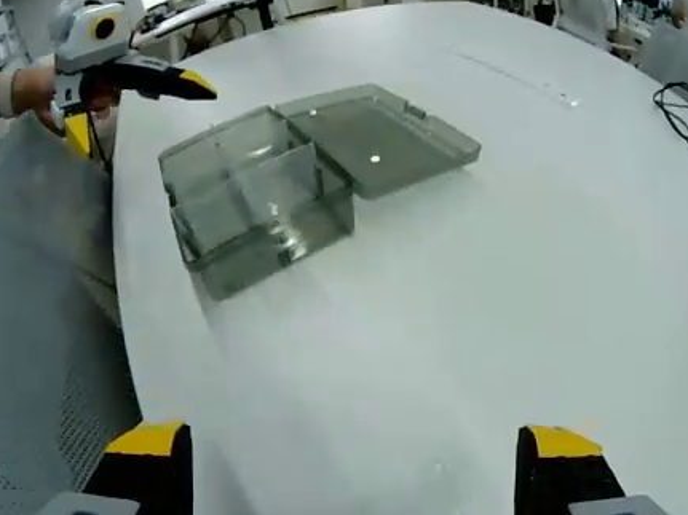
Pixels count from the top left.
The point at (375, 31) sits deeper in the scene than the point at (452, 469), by 18.5 inches.
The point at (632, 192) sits 9.8 inches from the camera.
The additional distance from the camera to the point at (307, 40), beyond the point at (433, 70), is 6.6 inches.
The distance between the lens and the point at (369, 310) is 8.0 inches.
